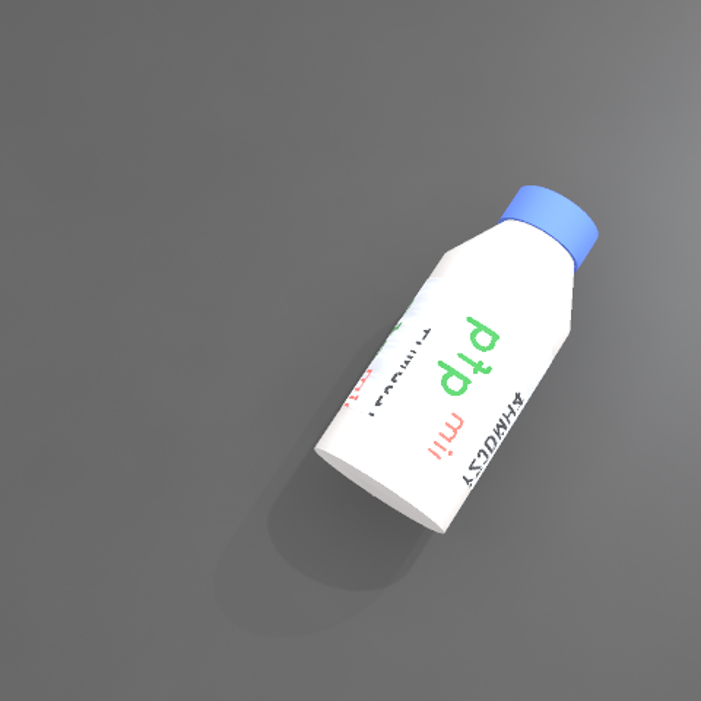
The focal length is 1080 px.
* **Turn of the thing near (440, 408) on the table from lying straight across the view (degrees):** 56
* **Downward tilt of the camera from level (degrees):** 74
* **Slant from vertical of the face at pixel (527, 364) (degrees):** 37
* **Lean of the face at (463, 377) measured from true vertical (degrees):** 77
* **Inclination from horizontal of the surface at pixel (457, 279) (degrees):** 33
